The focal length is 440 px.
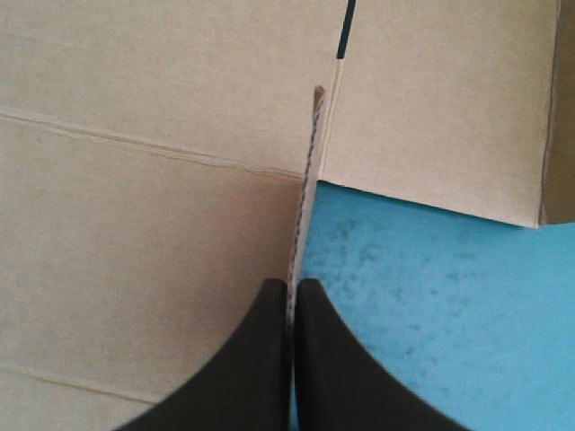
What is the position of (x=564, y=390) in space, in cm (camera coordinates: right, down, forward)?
(12.1, 8.5, 19.4)

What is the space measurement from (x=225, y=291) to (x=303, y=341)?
102mm

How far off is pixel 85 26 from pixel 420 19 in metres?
0.160

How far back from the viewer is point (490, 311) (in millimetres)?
198

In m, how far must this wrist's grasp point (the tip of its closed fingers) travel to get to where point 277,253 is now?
0.073

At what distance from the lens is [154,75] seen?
0.206 m

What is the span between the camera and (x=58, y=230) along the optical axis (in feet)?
0.623

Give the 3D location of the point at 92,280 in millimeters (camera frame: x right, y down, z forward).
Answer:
(-81, 36, 187)

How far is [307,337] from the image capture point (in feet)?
0.293

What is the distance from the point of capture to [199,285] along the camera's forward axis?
7.47 inches

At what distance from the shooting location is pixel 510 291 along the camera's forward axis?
200 mm

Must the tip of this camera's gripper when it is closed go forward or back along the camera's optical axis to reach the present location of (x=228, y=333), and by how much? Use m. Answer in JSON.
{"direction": "forward", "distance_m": 0.065}

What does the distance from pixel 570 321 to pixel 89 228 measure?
215 millimetres

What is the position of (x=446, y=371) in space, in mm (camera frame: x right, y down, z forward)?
(68, 76, 192)

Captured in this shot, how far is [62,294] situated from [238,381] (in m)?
0.142

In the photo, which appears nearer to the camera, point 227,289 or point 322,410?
point 322,410

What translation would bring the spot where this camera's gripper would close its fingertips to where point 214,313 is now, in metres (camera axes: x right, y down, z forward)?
(-0.032, 0.018, 0.066)

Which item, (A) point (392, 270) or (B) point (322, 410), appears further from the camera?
(A) point (392, 270)

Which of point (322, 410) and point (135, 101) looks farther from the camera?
point (135, 101)

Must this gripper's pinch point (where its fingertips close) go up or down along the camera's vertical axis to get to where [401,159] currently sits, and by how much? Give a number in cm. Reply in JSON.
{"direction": "up", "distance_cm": 4.9}

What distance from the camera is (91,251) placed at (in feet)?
0.621

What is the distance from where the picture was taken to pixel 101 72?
20.4 cm

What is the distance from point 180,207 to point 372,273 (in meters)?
0.090

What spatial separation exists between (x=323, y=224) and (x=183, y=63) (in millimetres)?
99

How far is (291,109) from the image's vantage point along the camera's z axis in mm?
207
